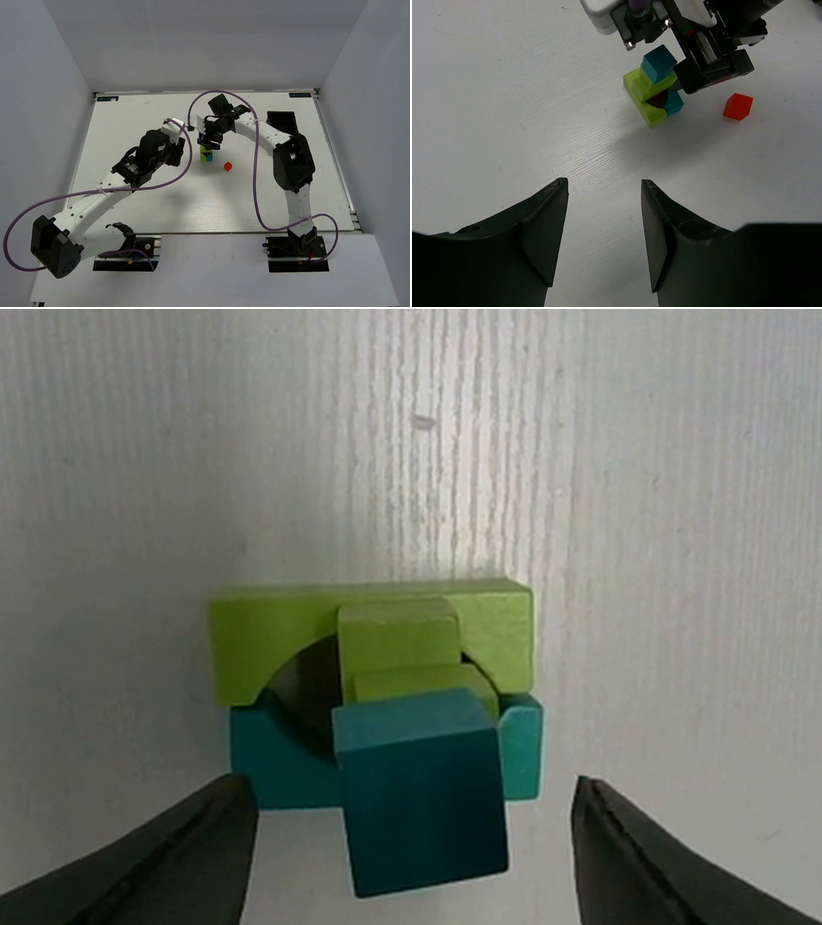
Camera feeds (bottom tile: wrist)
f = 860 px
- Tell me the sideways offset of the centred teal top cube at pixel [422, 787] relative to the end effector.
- right 2 mm
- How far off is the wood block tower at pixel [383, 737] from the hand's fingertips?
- 17 mm
